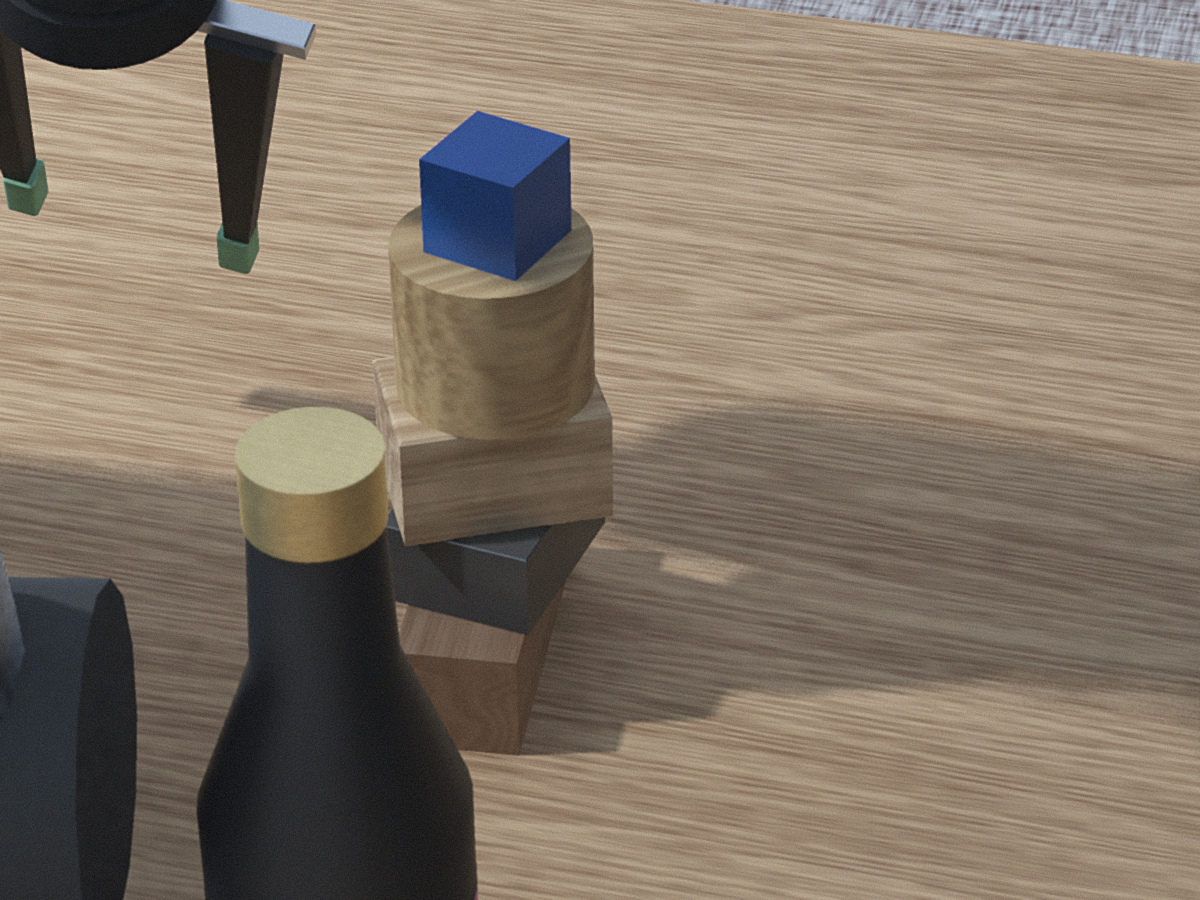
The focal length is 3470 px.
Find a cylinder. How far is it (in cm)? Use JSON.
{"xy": [492, 337], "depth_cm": 91.3}
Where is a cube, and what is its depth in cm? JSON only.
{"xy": [496, 195], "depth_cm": 89.9}
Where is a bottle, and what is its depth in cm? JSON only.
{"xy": [328, 693], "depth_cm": 71.4}
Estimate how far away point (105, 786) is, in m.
0.750
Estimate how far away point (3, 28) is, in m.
0.927
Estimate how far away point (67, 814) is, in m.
0.713
